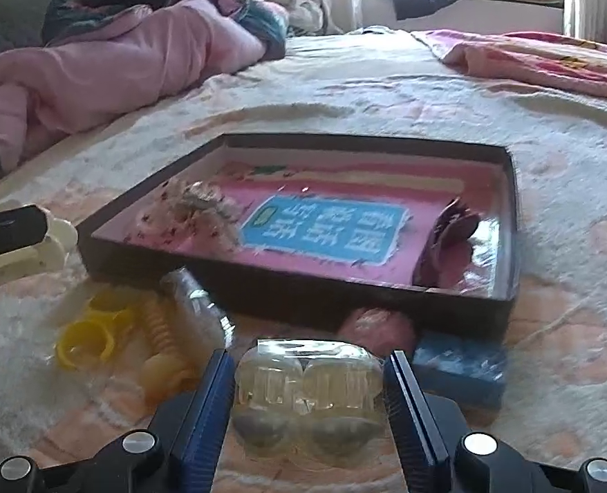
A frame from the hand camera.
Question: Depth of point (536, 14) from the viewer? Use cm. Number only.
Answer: 214.6

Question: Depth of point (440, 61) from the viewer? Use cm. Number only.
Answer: 90.4

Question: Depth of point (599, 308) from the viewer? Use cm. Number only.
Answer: 20.7

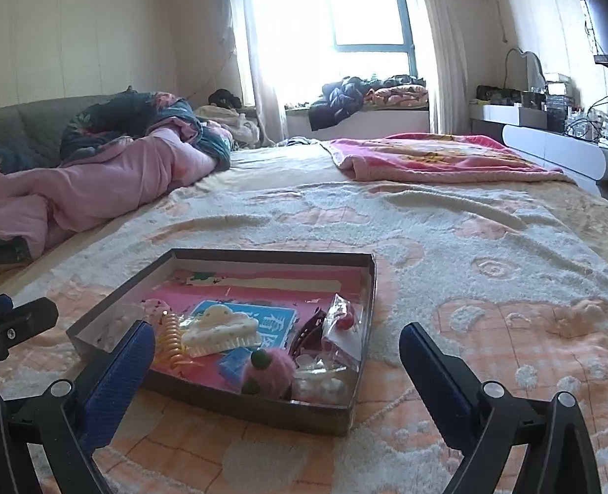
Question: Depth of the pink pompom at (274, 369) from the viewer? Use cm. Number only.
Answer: 19.1

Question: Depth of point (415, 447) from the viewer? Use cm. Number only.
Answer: 16.4

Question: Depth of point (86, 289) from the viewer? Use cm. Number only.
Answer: 41.2

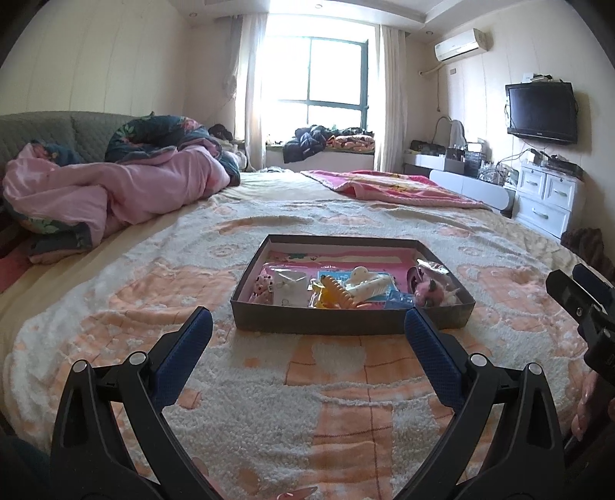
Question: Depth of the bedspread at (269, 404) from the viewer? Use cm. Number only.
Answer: 16.2

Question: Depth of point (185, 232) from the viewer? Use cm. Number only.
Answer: 53.6

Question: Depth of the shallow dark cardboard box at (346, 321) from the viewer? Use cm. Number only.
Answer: 24.2

